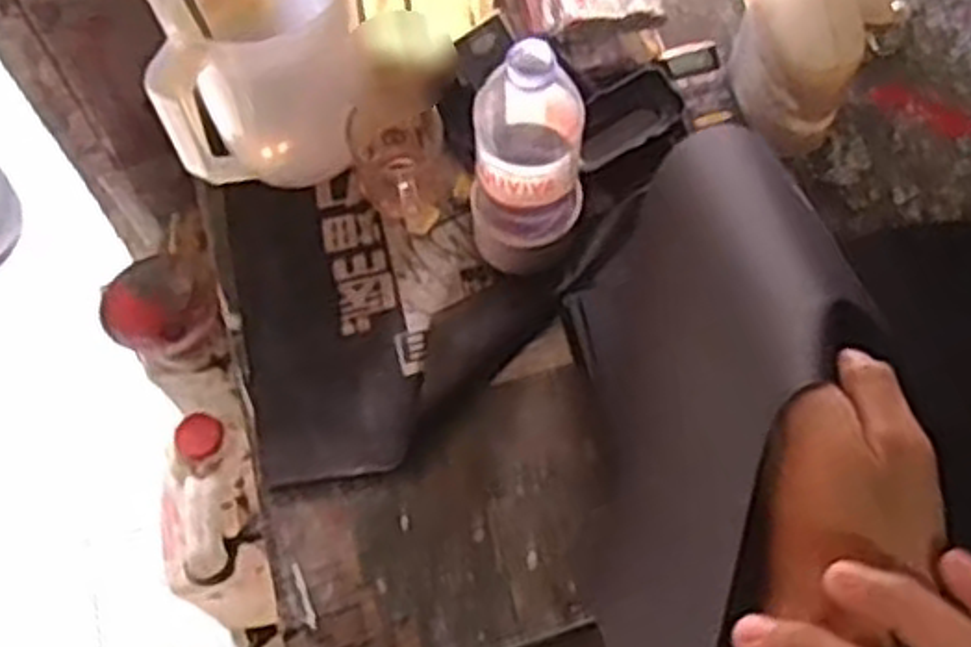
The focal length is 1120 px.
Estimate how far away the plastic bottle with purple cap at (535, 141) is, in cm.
77.2
